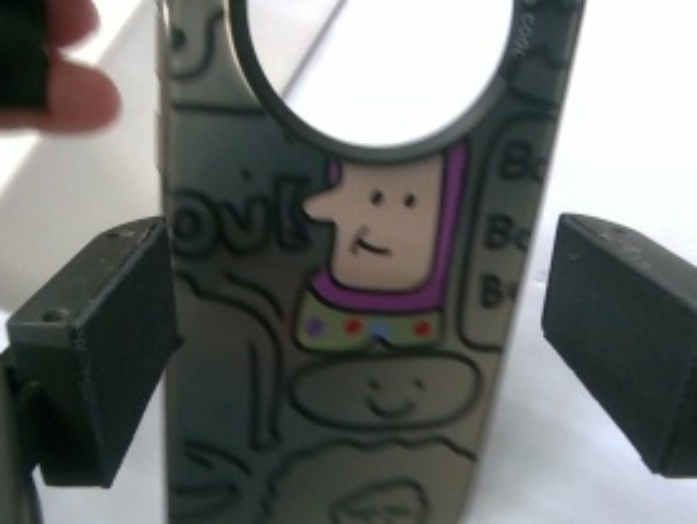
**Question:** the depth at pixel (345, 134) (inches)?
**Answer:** around 10.5 in

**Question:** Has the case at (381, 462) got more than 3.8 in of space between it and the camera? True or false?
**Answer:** true

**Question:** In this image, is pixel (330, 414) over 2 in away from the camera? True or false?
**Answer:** true

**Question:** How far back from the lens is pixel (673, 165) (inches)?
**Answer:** around 7.2 in

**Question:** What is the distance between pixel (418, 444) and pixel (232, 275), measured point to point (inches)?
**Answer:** around 2.4 in

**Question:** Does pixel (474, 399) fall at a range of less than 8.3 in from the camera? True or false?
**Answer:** true

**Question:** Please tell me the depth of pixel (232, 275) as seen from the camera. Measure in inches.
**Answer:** around 4.4 in

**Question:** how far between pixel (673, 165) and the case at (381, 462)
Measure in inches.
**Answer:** around 5.4 in

